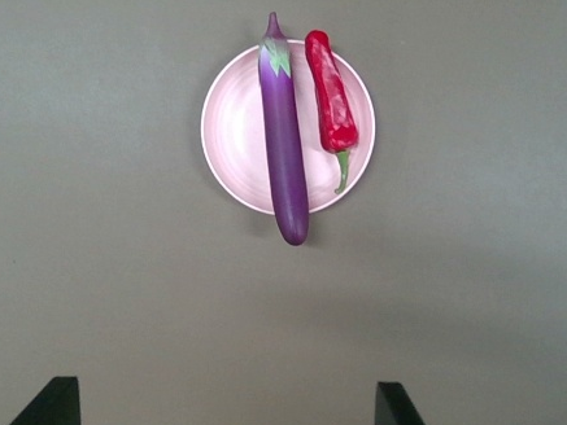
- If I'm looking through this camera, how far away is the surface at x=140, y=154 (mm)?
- ~594 mm
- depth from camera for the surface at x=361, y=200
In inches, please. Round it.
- ~24 in
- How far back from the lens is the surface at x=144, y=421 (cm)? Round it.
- ~63 cm
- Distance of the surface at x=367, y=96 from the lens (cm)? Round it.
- ~57 cm
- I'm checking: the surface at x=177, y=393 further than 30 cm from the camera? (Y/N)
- Y
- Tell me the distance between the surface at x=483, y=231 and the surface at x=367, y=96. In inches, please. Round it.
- ~9 in
